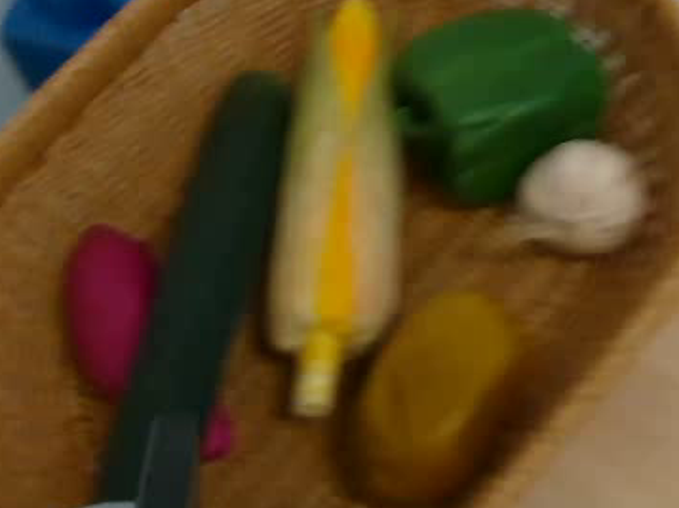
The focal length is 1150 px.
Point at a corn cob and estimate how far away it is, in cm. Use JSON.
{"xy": [337, 221], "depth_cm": 47.6}
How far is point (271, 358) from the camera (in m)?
0.51
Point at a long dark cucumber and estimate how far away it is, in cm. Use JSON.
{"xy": [204, 274], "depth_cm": 46.0}
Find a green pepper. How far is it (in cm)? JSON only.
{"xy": [497, 97], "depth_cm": 47.6}
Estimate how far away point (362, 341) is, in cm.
46.9
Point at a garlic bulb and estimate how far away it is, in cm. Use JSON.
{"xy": [577, 195], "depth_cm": 47.3}
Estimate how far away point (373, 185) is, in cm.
48.6
